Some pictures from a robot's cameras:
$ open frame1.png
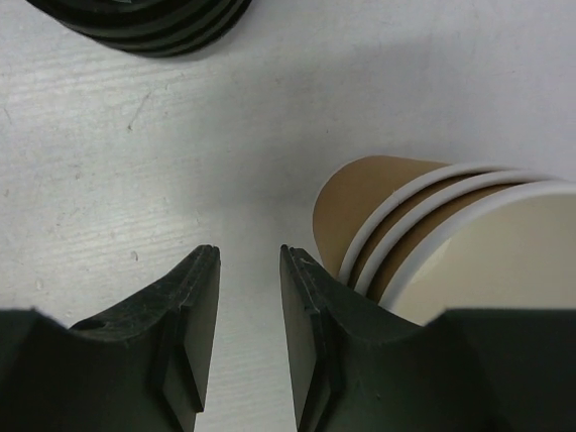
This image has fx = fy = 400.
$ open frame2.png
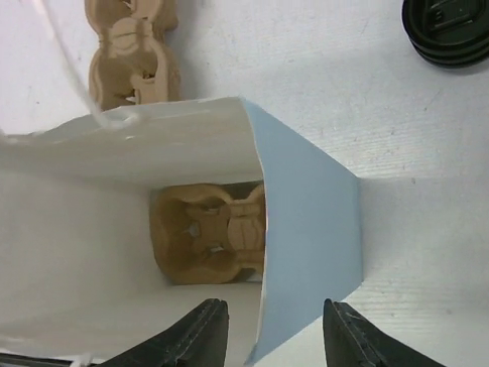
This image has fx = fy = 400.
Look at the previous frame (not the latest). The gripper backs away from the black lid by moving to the right.
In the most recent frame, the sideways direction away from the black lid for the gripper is left.
